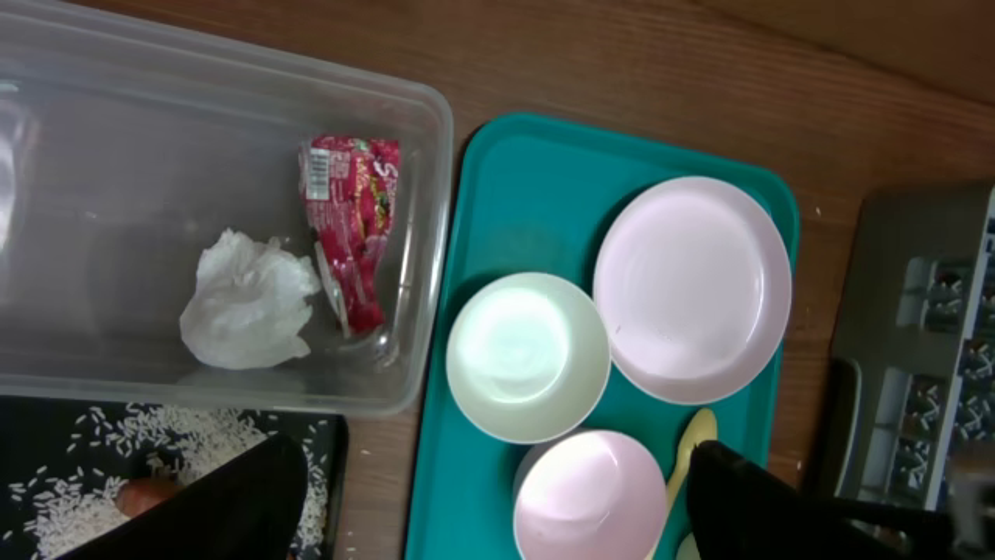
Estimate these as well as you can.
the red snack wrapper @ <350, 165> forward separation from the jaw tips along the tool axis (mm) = 274
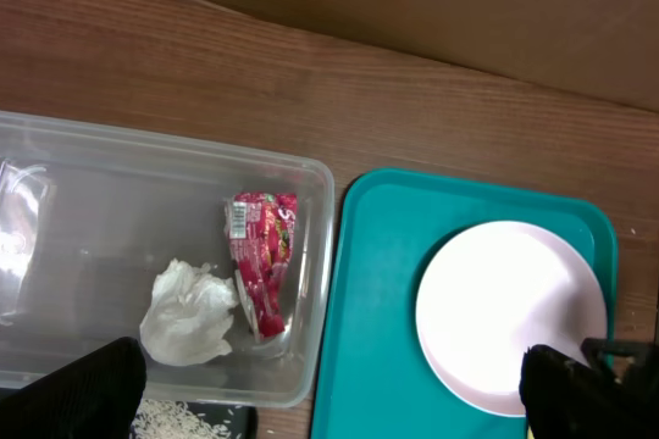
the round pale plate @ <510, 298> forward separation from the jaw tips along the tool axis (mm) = 271
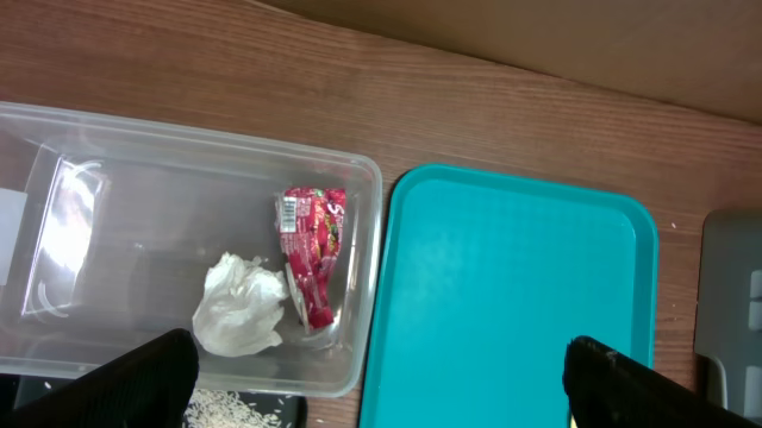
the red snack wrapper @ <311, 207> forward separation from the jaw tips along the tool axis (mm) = 266
